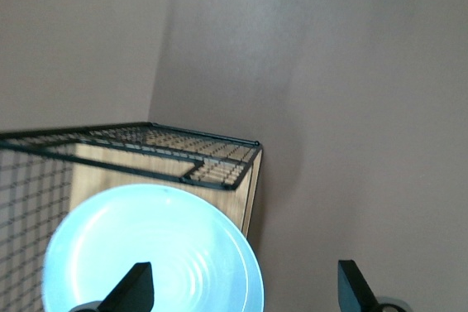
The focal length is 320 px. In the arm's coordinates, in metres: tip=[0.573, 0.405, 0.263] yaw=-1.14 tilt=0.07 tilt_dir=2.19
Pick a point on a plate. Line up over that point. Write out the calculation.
Plate: at (207, 273)
Going straight down, the gripper lands at: (270, 169)
Offset right in the picture ≈ -0.045 m
Offset up in the picture ≈ -0.055 m
Picture right, in the arm's axes = (cos(yaw), sin(yaw)) = (cos(-1.14), sin(-1.14)) = (0.418, -0.909)
Picture up, in the arm's axes = (-sin(yaw), cos(yaw)) = (0.909, 0.418)
Move = offset right × picture right + offset up × picture up = -0.045 × (0.418, -0.909) + (-0.055) × (0.909, 0.418) = (-0.069, 0.018) m
Goal = tip + move = (0.573, 0.405) + (-0.069, 0.018) = (0.504, 0.423) m
Distance to move = √((-0.069)² + 0.018²) = 0.071 m
Lined up already (within 0.02 m)? 0.071 ≥ 0.02, so no
